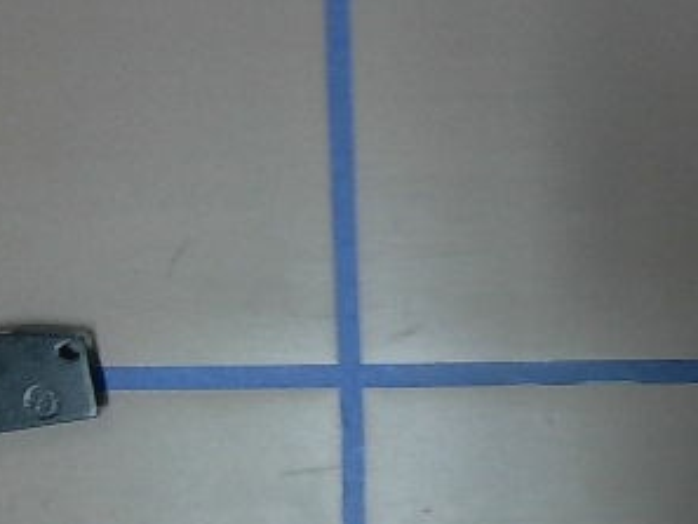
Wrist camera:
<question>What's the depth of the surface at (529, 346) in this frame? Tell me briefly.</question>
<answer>Relative to the camera, the surface at (529, 346) sits at a depth of 44.2 cm.</answer>
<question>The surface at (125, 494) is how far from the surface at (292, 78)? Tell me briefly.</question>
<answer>The 3D distance between the surface at (292, 78) and the surface at (125, 494) comes to 18.9 cm.</answer>
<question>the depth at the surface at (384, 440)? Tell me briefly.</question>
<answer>The estimated depth of the surface at (384, 440) from the camera is 45.4 cm.</answer>
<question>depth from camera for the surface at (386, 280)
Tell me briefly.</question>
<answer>Measured from the camera, the surface at (386, 280) is 45.0 cm away.</answer>
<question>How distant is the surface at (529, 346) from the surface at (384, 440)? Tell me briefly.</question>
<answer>distance from the surface at (384, 440) to the surface at (529, 346) is roughly 7.3 cm</answer>
